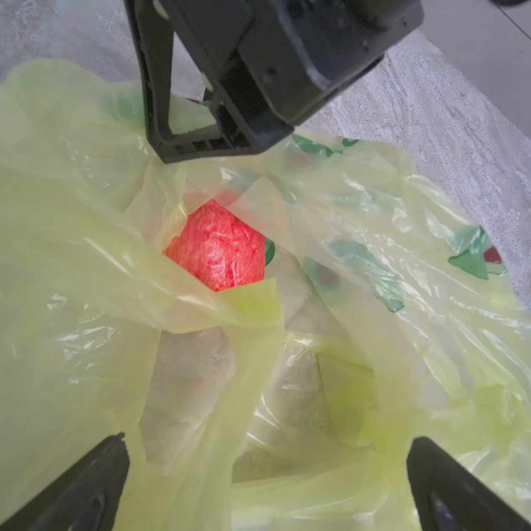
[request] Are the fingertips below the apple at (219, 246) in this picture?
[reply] yes
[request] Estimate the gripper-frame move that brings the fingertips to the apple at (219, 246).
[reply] 3.0 centimeters to the left, 2.2 centimeters up, 10.5 centimeters forward
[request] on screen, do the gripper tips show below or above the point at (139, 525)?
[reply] above
